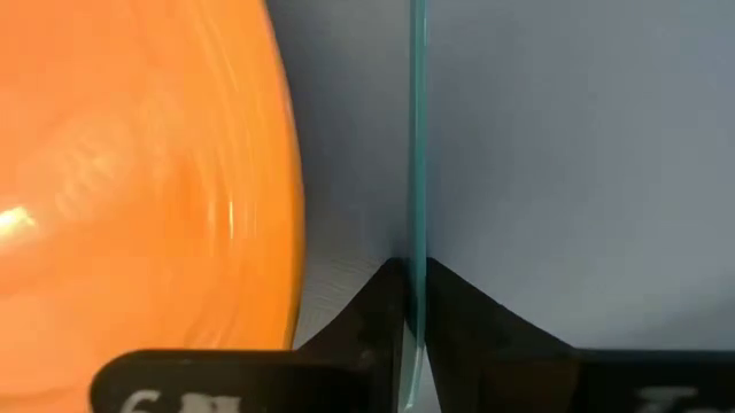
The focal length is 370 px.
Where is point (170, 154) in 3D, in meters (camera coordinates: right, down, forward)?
(-0.055, -0.015, 0.101)

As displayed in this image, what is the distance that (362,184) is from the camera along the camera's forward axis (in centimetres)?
10.4

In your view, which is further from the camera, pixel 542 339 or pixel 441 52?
pixel 441 52

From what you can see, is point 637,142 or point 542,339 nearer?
point 542,339

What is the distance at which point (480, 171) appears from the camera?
0.101 m

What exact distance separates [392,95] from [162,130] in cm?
6.3

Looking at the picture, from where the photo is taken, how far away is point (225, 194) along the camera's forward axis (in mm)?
103

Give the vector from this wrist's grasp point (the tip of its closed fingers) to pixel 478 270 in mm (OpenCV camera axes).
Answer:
(22, -1, 1)

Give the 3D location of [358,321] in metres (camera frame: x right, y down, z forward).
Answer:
(-0.002, 0.020, 0.066)

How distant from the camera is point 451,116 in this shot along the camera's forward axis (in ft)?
0.319

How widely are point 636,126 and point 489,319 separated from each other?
6.9cm

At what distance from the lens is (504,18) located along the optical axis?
0.293 feet

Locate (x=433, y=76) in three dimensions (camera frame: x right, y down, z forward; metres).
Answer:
(0.016, -0.034, 0.095)

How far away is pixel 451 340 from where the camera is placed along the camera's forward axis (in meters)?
0.070

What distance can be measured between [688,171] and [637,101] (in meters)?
0.025

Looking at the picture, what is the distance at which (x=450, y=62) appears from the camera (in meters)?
0.093

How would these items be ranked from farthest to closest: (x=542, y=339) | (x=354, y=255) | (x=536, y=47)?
(x=354, y=255), (x=536, y=47), (x=542, y=339)

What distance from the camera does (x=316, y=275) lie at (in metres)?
0.114

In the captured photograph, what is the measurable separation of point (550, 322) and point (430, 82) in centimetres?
8.1

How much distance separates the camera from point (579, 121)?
0.312 ft

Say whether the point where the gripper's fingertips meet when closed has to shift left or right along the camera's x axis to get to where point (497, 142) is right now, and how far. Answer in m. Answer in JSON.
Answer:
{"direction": "right", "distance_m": 0.024}

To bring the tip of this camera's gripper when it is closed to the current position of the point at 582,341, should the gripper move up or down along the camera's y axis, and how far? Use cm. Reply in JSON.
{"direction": "down", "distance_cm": 2.2}

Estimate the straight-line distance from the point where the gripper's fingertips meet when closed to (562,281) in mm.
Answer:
47

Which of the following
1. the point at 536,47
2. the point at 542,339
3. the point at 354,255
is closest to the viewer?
the point at 542,339

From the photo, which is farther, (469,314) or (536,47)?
(536,47)

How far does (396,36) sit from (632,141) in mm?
67

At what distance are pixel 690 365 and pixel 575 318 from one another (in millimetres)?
88
